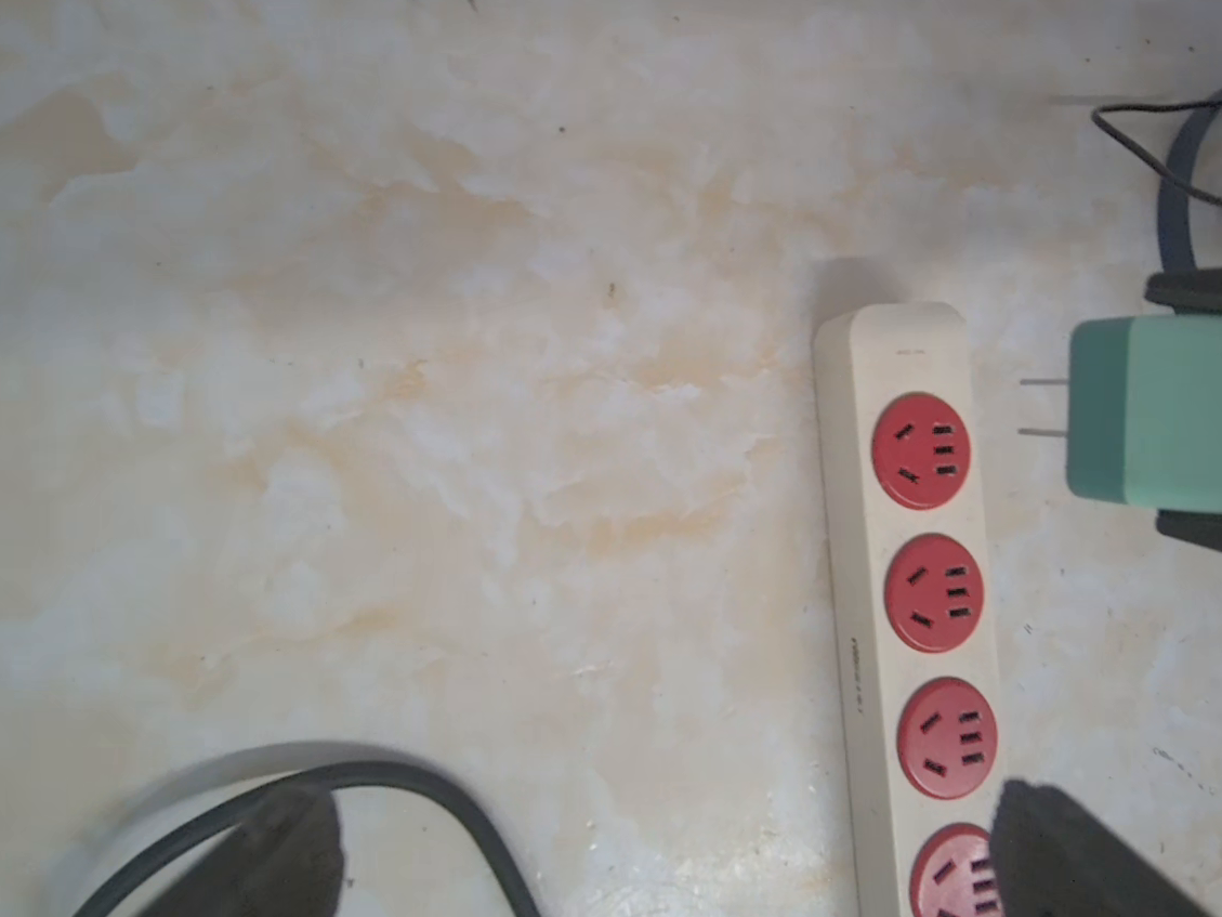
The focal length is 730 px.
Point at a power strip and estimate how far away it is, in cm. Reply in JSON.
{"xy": [912, 580], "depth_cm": 24.1}
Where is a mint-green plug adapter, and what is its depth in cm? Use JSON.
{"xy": [1194, 395], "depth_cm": 14.1}
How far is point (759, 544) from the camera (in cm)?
26.0
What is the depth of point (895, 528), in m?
0.24
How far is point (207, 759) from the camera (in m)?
0.22
